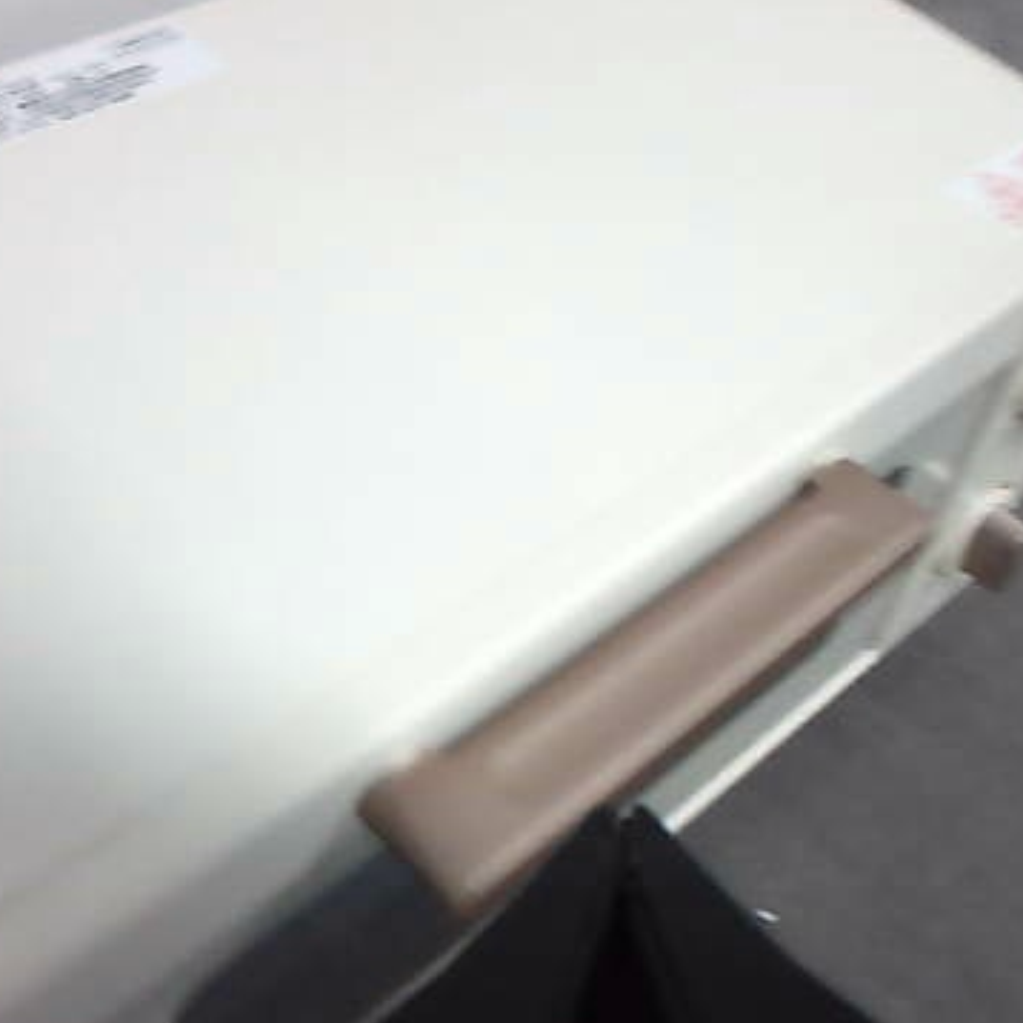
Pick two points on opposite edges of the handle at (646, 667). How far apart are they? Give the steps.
True span ≈ 2.7 cm
Edges: (614, 626), (699, 734)
Apparent span = √((699 − 614)² + (734 − 626)²) = 137 px
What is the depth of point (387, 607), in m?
0.234
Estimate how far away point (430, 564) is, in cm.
24.1
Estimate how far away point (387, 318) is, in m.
0.280
